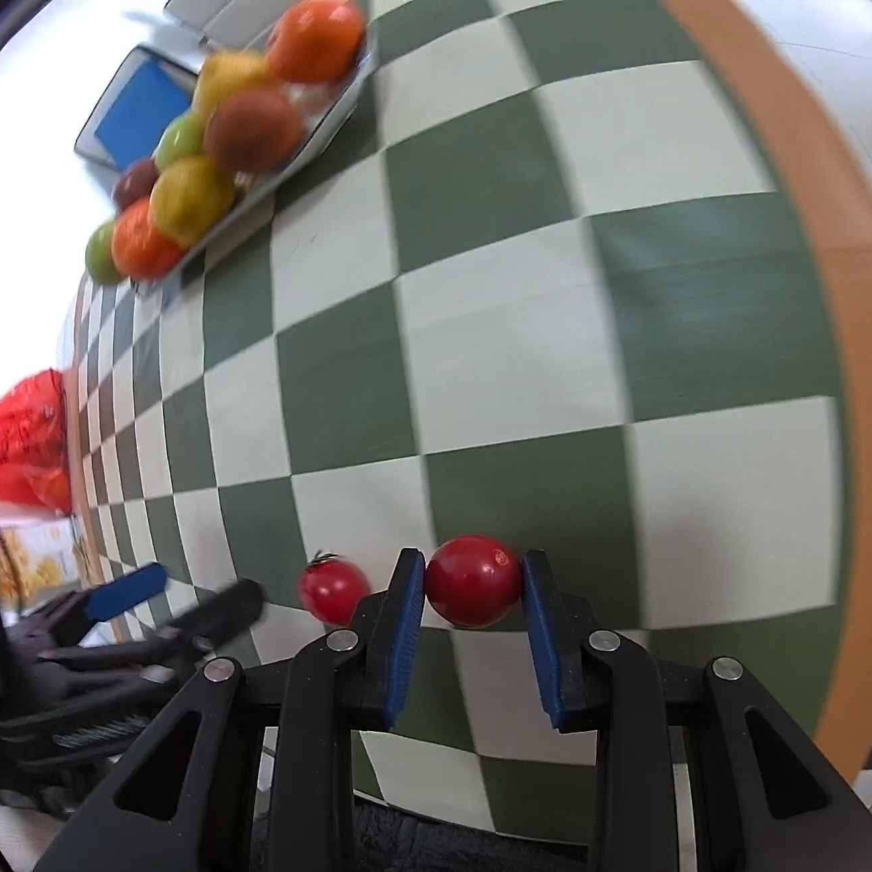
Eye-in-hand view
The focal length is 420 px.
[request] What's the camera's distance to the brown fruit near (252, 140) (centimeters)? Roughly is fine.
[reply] 15
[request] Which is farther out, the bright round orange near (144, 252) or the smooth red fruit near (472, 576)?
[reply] bright round orange
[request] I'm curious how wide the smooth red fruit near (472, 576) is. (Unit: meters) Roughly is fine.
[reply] 0.03
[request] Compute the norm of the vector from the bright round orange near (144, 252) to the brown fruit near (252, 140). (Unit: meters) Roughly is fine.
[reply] 0.12
